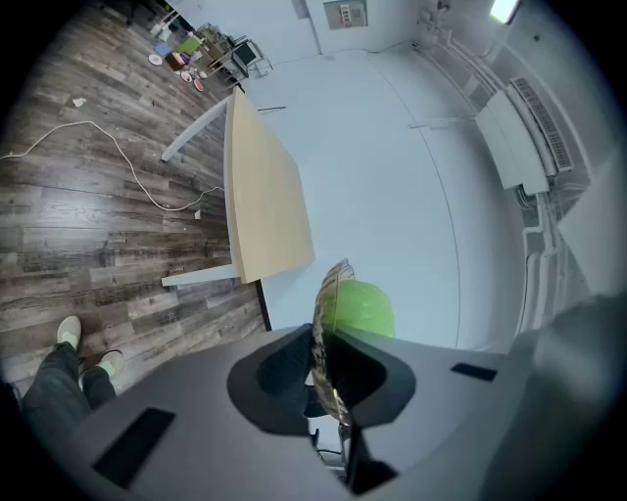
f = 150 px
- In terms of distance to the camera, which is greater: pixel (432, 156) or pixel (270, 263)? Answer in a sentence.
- Pixel (432, 156) is the more distant one.
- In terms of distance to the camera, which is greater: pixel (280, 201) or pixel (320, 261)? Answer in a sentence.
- Pixel (320, 261) is the more distant one.
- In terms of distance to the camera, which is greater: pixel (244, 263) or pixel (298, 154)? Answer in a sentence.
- Pixel (298, 154) is the more distant one.
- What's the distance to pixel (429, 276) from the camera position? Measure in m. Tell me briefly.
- Somewhere near 1.179 m.
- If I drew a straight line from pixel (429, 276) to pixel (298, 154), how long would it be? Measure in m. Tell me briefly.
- Approximately 1.802 m.
